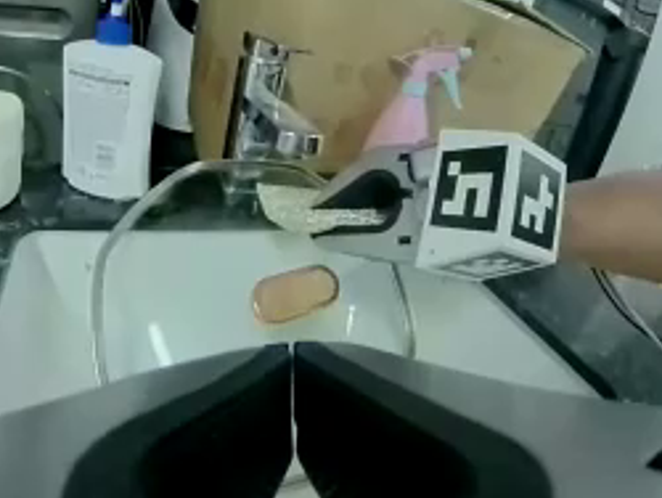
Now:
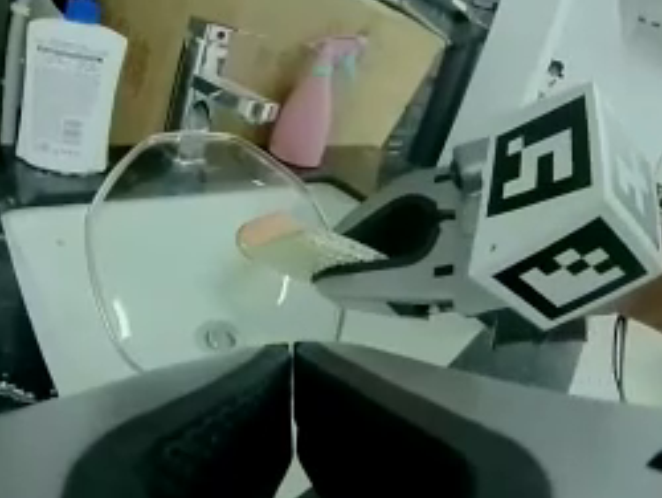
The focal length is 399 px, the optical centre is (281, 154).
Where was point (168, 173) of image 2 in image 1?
[217, 201]
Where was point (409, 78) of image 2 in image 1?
[540, 95]
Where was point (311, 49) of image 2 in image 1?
[400, 63]
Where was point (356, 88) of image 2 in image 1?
[462, 108]
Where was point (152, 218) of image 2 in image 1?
[180, 253]
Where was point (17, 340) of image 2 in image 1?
out of view
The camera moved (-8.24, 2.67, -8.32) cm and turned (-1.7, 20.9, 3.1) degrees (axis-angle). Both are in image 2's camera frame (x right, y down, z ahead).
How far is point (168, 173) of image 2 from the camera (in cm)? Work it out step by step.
In image 1: (217, 201)
Lens distortion: small
Corrected for the turn = (217, 201) rotated by (1.7, -20.9, -3.1) degrees = (54, 203)
Disparity in x = 54 - 168 = -114 px
Pixels from centre = 54 - 281 = -227 px
Depth = (focal length * move right - pixels from centre * move ahead) / disparity = (399 * (-8.24) - (-227) * (-8.32)) / (-114) = (-3287.76 - 1888.64) / (-114) = -5176.4 / (-114) = 45.4 cm
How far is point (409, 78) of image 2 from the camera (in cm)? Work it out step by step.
In image 1: (540, 95)
Lens distortion: too large to triangulate
Depth by eye ≈ 80.8 cm
